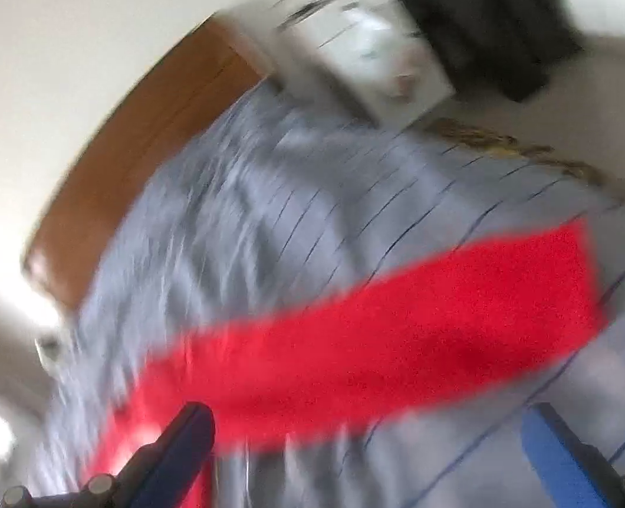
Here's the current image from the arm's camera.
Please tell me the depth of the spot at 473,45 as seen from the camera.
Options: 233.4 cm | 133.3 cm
133.3 cm

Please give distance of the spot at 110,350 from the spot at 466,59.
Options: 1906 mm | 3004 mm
1906 mm

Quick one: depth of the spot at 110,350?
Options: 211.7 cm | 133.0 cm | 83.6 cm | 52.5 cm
83.6 cm

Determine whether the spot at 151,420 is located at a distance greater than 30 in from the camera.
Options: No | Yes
No

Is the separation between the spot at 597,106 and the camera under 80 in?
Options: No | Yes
Yes

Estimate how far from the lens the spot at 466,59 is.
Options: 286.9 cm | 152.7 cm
152.7 cm

